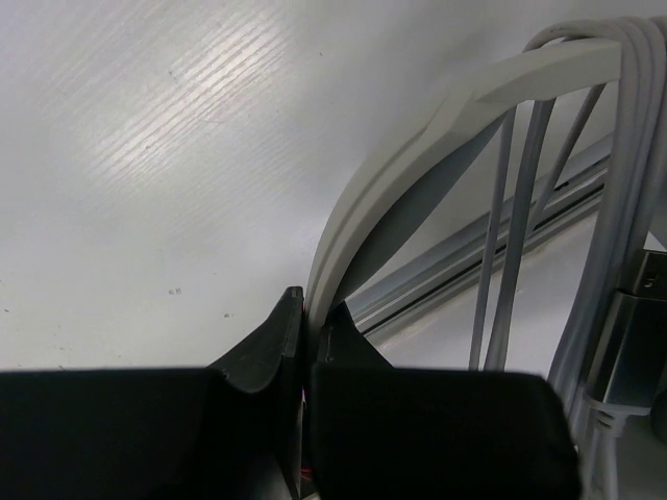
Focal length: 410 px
Would point (583, 258) be more than 61 cm from the camera in this shot?
A: Yes B: No
Answer: B: No
What's the distance from my viewpoint to point (456, 364)?
A: 33 cm B: 23 cm
Answer: A: 33 cm
i need the depth for point (456, 40)
A: 15 cm B: 23 cm
Answer: B: 23 cm
Can you see whether point (218, 259) or point (581, 338) is farther from the camera?
A: point (218, 259) B: point (581, 338)
Answer: A: point (218, 259)
Kindly provide the distance between point (456, 364) and point (583, 258).
A: 12 cm B: 7 cm
Answer: A: 12 cm
